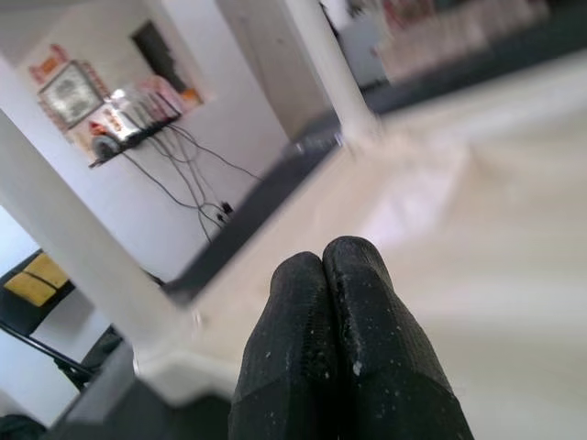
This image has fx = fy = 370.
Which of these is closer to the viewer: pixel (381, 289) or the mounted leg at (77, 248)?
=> Pixel (381, 289).
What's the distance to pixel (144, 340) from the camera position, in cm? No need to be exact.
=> About 24 cm.
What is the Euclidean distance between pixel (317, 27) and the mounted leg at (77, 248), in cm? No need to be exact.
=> About 30 cm.
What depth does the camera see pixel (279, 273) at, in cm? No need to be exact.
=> About 8 cm.
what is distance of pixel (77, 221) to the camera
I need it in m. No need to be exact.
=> About 0.23 m.
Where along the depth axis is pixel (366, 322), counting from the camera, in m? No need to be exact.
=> About 0.06 m.
